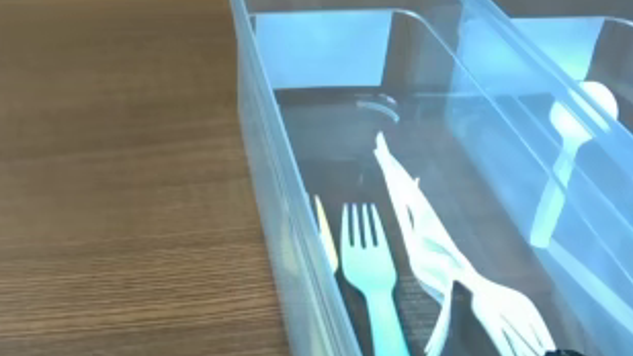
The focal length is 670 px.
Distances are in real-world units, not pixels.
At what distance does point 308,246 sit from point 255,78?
12.1 cm

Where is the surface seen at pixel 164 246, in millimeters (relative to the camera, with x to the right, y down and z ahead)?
(-79, 36, 342)

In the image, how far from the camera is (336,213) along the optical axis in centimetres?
37.5

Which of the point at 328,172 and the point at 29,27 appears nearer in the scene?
the point at 328,172

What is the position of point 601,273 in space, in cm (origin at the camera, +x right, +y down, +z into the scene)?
(14.2, 4.8, 36.0)

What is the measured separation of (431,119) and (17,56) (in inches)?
12.08

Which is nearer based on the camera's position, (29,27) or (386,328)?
(386,328)

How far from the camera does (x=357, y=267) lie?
1.131 ft

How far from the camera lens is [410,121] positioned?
45.4 cm

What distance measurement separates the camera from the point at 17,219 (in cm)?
34.4

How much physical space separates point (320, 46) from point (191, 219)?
0.15 meters

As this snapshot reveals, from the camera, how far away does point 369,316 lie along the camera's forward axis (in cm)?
32.1

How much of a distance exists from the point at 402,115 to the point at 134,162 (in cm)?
18.2

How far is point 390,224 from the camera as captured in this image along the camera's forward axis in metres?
0.37

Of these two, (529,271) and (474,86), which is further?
(474,86)

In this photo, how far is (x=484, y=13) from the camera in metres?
0.37

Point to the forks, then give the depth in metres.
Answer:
[377,314], 0.322 metres

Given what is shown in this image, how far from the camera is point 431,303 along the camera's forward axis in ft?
1.09
